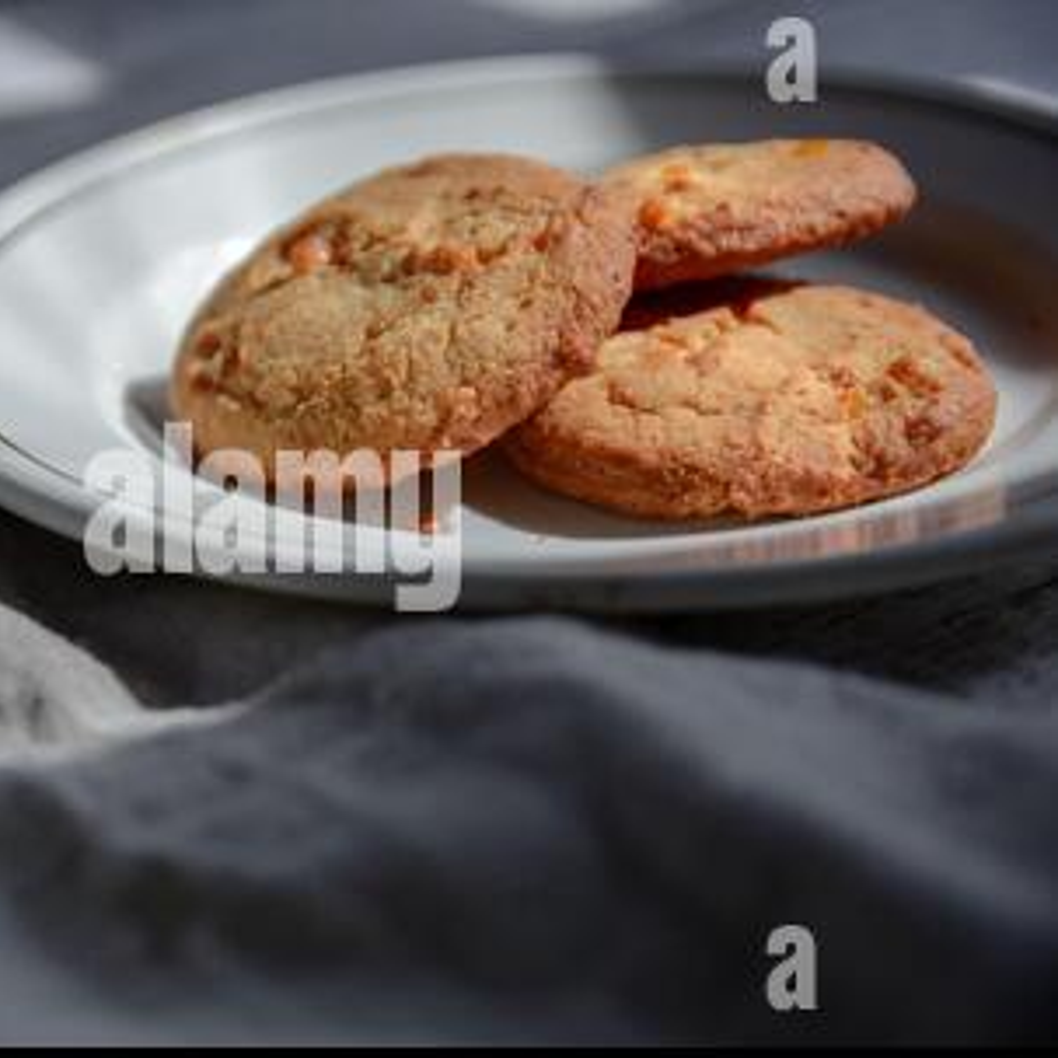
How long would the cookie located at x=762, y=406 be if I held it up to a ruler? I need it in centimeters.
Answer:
7.2
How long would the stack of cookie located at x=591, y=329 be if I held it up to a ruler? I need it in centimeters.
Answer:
11.8
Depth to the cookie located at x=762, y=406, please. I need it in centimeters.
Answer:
45.4
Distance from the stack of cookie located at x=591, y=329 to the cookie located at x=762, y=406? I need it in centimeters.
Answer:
2.8
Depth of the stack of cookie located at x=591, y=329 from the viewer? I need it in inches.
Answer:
18.0
